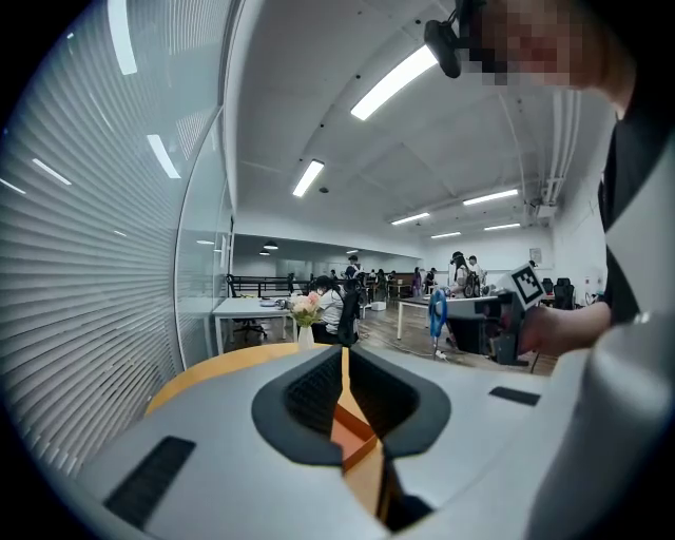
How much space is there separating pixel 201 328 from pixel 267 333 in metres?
1.89

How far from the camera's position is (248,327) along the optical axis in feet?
8.53

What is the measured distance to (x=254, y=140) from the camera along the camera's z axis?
226.3 centimetres

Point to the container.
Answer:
(358,430)

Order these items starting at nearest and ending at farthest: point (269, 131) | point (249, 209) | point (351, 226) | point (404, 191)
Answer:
point (269, 131), point (249, 209), point (404, 191), point (351, 226)

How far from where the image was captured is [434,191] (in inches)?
156.02

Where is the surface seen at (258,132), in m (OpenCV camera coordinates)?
(-1.402, -2.389, 2.085)

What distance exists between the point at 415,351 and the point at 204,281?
2.93 meters

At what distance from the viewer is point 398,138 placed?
239.1 cm

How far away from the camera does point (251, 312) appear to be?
63.41 inches

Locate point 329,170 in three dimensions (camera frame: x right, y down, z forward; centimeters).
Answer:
(-23.9, -239.2, 347.9)

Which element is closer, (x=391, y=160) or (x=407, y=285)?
(x=391, y=160)

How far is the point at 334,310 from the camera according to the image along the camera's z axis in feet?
6.25

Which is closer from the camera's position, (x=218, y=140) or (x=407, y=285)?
(x=218, y=140)

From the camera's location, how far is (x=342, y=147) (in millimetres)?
2728

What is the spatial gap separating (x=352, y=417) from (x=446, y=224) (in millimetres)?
6766

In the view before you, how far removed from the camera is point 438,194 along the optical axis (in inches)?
160.77

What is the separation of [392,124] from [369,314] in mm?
4594
